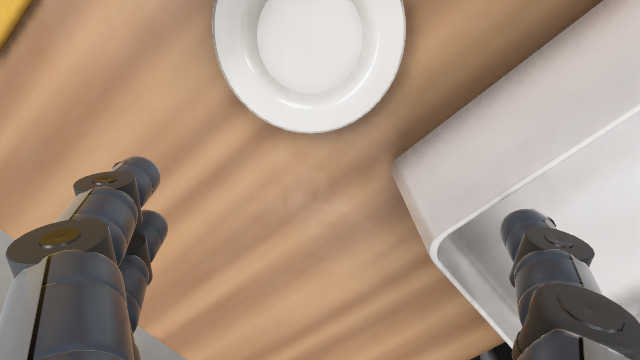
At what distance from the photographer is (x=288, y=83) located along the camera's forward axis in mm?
222

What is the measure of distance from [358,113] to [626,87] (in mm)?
131

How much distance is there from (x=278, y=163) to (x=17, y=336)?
0.21 metres

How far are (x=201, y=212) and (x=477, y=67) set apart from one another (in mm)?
236

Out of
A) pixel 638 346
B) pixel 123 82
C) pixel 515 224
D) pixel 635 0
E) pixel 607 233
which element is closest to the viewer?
pixel 638 346

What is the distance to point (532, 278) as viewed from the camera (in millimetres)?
88

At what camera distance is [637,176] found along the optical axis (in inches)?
9.52

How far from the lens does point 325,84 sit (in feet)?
0.73

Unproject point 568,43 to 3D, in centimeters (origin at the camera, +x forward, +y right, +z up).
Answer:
(18.7, 14.4, 7.9)

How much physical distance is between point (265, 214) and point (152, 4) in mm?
167

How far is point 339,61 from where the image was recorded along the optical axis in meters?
0.21

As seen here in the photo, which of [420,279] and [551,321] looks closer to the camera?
[551,321]

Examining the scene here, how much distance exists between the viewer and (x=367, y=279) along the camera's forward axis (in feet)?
0.96

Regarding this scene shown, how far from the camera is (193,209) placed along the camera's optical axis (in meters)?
0.27

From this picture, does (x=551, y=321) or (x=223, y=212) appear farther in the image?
(x=223, y=212)

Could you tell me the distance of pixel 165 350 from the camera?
146.2cm

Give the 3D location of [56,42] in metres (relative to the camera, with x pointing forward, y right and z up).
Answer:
(0.221, -0.181, 0.094)

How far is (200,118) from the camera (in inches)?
9.40

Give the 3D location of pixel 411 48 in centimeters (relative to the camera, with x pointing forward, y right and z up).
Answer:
(21.5, 6.1, 8.8)

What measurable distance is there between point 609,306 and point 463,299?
0.813 ft

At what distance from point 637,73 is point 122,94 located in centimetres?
29.2

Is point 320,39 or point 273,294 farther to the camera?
point 273,294

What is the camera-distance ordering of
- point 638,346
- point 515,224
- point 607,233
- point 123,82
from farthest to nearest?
1. point 607,233
2. point 123,82
3. point 515,224
4. point 638,346
